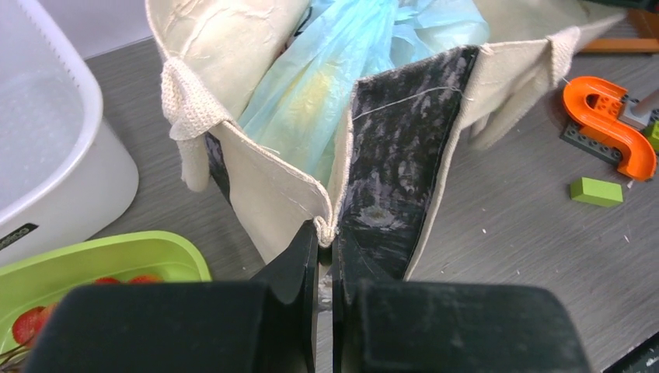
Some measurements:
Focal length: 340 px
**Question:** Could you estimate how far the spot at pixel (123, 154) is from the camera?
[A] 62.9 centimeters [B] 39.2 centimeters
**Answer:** B

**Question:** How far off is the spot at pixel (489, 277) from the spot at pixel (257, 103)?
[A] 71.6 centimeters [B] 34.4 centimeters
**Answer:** B

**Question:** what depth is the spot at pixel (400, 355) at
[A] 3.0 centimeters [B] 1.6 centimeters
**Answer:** A

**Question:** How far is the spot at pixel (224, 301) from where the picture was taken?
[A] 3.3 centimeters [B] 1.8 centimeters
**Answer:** A

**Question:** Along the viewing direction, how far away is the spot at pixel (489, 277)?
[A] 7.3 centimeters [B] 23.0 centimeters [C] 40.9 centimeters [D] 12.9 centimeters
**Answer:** C

